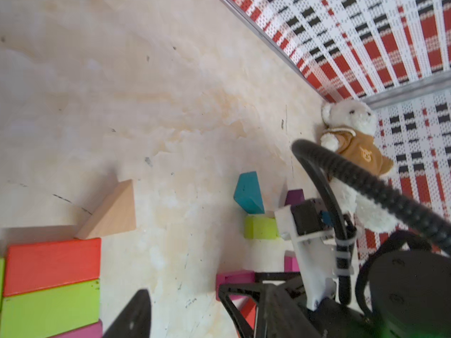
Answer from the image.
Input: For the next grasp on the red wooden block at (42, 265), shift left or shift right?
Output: Pretty sure it's left.
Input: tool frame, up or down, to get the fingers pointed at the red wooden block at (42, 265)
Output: Go down.
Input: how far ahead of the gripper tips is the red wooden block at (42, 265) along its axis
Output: Looks like 58 millimetres.
